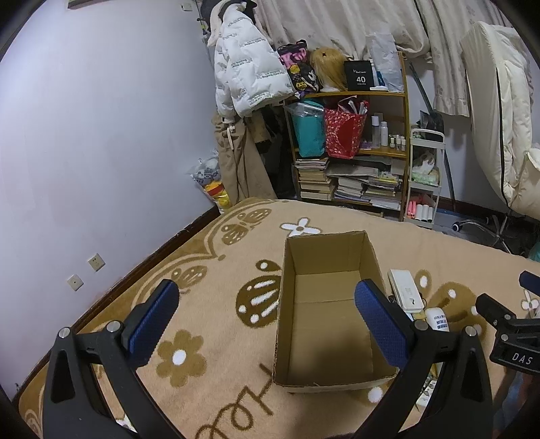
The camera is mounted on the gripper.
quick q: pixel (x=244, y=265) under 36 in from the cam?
Yes
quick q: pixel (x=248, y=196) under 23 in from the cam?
No
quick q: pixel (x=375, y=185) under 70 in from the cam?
Yes
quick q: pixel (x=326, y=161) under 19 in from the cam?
No
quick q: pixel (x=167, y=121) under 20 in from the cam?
No
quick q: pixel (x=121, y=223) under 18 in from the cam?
No
